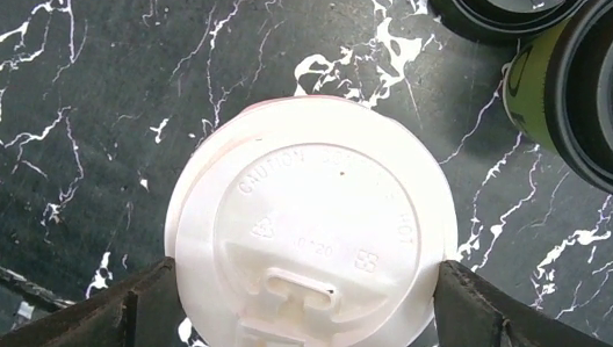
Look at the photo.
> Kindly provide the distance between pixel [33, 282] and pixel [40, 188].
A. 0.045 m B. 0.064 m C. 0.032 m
B
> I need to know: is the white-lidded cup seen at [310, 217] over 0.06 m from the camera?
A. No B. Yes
B
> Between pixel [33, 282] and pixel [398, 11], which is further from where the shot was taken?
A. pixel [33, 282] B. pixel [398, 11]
A
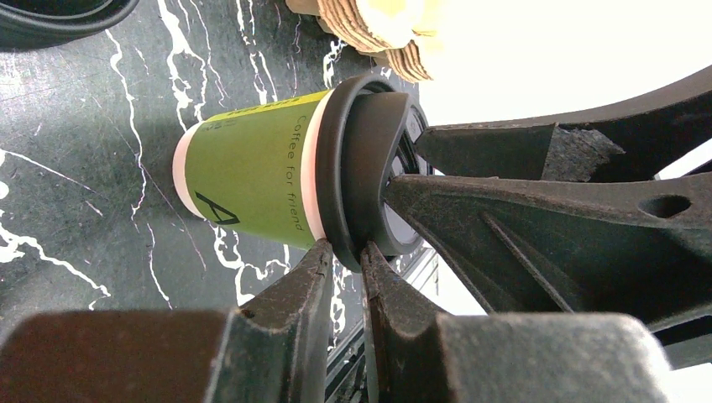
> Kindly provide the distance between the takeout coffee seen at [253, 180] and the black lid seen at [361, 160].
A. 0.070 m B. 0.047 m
B
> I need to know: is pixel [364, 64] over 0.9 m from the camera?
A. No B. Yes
A
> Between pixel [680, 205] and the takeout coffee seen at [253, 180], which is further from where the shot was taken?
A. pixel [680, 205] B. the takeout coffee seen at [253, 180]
B
